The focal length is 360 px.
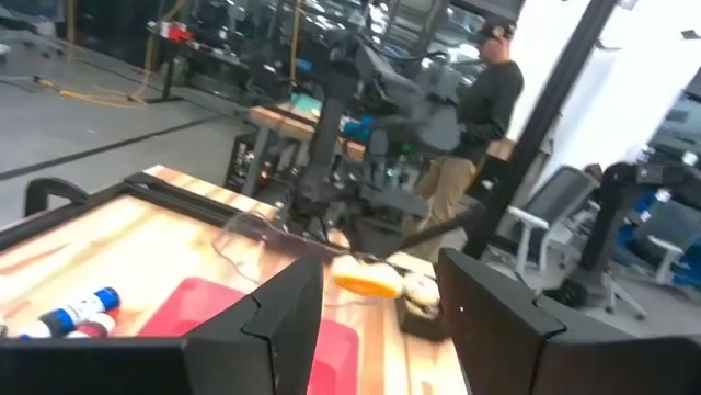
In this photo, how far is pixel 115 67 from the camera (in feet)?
16.616

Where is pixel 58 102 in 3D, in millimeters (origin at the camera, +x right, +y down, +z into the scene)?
(-2984, -995, 3553)

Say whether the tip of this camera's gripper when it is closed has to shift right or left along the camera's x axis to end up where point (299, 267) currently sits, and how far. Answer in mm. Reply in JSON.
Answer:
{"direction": "left", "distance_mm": 24}

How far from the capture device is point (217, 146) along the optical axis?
3974mm

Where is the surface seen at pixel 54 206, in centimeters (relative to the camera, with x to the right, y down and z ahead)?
(-53.6, 1.1, 62.9)

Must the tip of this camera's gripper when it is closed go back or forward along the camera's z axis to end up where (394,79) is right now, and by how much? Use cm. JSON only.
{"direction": "forward", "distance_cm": 35.0}

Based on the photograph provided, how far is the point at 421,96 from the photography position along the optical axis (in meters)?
0.411

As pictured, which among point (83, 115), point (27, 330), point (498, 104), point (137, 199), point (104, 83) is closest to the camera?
point (27, 330)

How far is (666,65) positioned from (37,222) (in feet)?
16.030

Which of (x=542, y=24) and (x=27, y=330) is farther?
(x=542, y=24)

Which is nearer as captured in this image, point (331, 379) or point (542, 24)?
point (331, 379)

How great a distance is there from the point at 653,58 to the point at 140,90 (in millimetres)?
6086

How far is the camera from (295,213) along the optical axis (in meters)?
0.755

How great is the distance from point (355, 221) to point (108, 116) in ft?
13.832

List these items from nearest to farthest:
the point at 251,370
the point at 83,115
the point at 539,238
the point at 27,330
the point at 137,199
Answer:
the point at 251,370
the point at 27,330
the point at 137,199
the point at 539,238
the point at 83,115

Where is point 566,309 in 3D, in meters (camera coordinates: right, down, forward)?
(0.041, 0.021, 0.067)

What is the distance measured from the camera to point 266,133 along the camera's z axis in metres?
2.115

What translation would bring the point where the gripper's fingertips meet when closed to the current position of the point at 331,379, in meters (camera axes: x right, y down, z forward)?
(-0.041, 0.232, 0.388)

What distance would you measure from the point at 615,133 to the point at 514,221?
229.9 cm

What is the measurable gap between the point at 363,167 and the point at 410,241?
1.106 ft

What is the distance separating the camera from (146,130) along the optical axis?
3710 millimetres

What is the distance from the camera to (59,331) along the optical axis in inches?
15.79

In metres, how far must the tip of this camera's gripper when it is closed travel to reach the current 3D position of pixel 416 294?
0.599

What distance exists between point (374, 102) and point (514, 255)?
7.359 feet

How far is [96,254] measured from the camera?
22.17 inches

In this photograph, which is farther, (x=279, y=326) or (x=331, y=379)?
(x=331, y=379)

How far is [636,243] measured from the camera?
3.550 m
